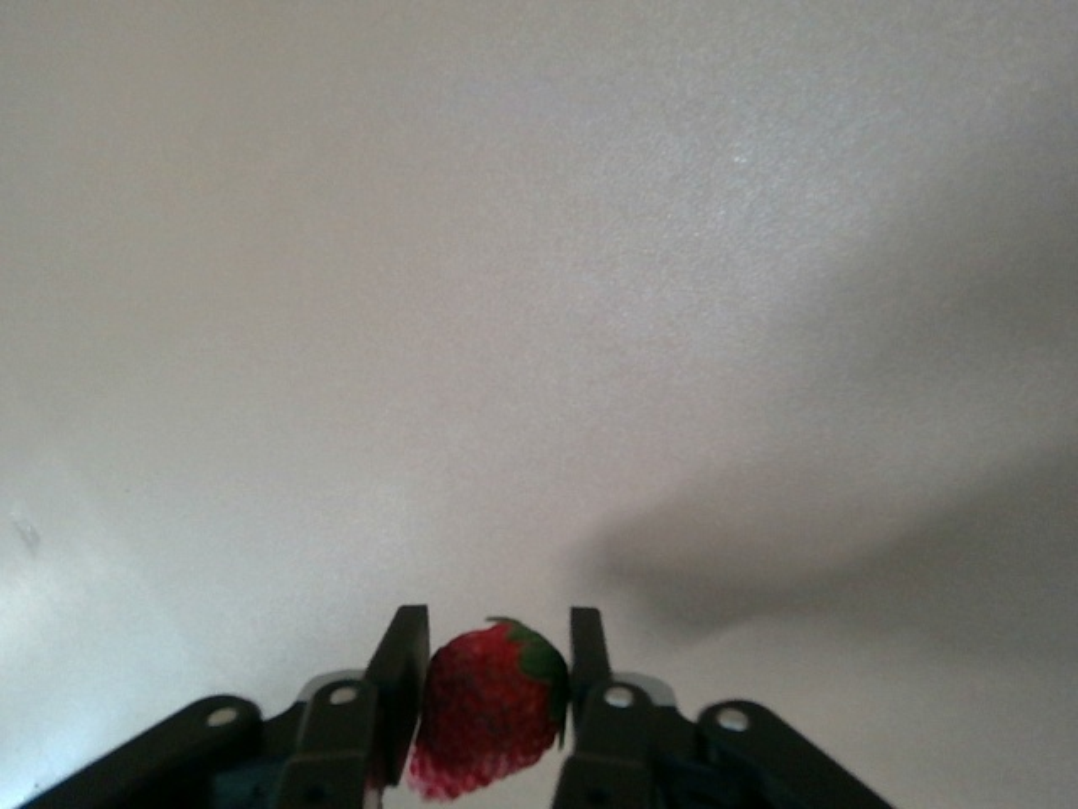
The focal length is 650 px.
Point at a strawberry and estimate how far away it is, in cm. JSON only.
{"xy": [496, 691], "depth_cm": 13.4}
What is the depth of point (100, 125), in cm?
26.3
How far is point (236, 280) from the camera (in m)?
0.244
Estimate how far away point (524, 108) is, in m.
0.171
